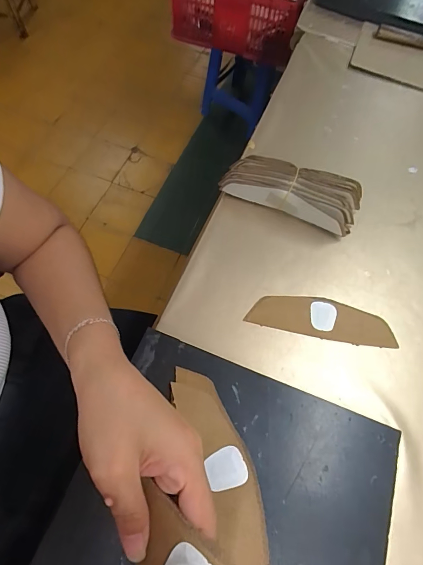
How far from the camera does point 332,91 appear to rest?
0.621m

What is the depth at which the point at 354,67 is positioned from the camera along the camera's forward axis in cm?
67.2

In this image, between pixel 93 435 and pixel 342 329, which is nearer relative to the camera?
pixel 93 435

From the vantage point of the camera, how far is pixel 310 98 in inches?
23.42

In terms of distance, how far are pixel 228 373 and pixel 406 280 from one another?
0.289 metres

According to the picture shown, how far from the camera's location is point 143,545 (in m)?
0.202

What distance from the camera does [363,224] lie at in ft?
1.702

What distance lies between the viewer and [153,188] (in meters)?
1.424

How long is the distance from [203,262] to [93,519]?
0.317m

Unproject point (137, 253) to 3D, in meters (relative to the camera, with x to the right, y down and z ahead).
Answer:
(-0.282, -0.110, 1.303)

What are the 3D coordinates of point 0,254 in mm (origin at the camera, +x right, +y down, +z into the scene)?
(-189, -25, 308)

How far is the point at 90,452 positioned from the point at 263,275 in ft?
1.084

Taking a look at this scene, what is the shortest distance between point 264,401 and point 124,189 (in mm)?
1226

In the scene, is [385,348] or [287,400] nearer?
[287,400]

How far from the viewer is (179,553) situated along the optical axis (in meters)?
0.186

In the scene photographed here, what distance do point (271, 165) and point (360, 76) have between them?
364 mm

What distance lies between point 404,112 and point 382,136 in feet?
0.221

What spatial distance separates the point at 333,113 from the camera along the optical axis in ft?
1.999

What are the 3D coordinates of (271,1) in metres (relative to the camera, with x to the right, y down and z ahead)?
(0.165, -0.775, 0.948)

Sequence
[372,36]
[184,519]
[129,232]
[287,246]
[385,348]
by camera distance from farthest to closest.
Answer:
[129,232] > [372,36] > [287,246] > [385,348] > [184,519]

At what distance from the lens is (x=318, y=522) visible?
1.089ft

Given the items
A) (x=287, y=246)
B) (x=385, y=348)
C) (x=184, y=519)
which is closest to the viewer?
(x=184, y=519)

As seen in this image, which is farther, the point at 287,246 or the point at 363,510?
the point at 287,246
